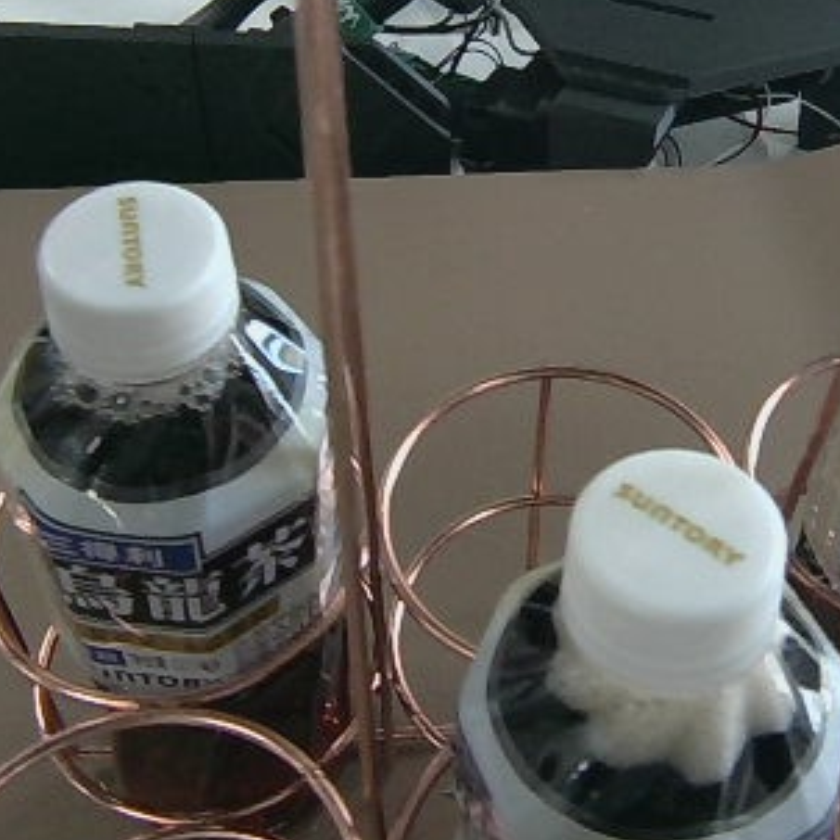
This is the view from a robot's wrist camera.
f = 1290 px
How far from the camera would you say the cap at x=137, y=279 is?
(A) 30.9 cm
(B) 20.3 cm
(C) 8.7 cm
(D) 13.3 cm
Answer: B
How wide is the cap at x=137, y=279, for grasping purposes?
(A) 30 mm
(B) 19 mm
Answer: A
